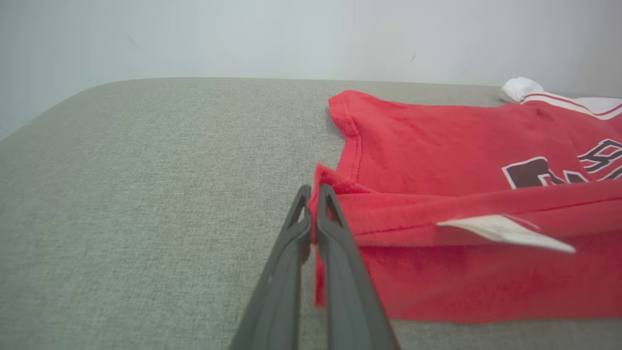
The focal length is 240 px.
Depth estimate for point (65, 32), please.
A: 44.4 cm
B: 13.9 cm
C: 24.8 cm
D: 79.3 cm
A
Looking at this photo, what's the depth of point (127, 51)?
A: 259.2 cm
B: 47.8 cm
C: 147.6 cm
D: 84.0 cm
B
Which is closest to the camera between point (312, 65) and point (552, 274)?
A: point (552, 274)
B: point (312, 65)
A
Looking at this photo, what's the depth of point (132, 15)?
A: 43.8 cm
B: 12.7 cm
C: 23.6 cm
A
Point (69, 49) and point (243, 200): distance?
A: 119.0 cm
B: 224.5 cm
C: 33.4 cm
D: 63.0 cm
D
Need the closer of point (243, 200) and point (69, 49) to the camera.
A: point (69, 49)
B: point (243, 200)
B
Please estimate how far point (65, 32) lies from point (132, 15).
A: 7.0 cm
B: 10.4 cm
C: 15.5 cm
C
